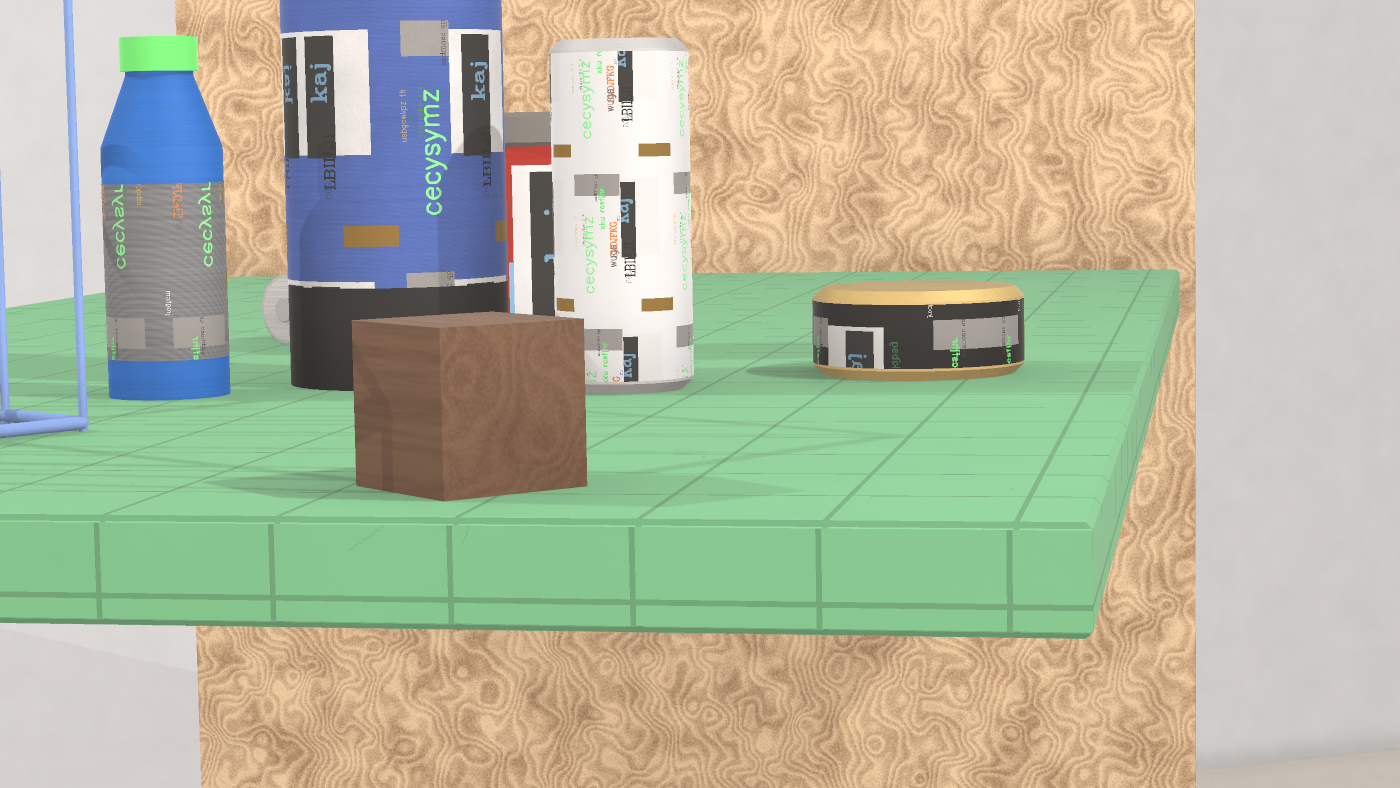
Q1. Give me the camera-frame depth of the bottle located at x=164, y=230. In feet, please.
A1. 3.6

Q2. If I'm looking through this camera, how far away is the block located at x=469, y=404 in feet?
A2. 2.6

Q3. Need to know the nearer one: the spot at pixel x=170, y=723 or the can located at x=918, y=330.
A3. can located at x=918, y=330

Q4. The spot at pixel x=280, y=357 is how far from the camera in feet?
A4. 4.3

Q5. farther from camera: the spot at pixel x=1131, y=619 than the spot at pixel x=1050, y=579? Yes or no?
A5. Yes.

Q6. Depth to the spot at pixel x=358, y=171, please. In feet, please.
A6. 3.7

